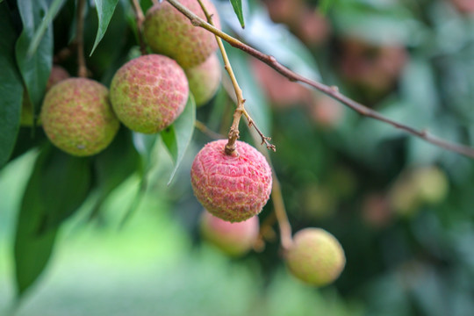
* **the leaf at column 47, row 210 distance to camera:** 13.2 in
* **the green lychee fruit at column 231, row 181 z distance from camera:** 10.2 in
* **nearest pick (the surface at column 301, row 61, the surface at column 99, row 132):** The surface at column 99, row 132
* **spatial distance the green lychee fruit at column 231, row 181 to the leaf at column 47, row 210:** 4.7 in
